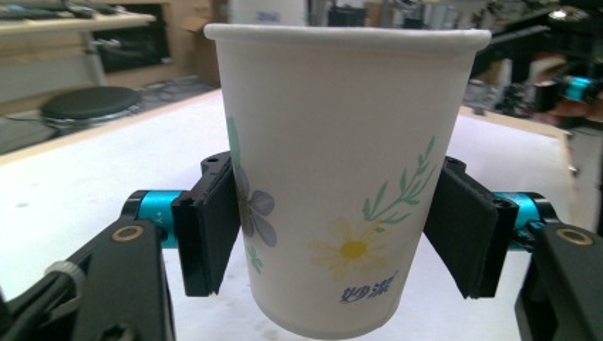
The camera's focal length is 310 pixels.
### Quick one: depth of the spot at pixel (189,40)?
268.8 centimeters

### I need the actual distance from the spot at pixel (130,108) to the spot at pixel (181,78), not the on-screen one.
183.2 centimeters

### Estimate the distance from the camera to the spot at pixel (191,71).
280.4 centimeters

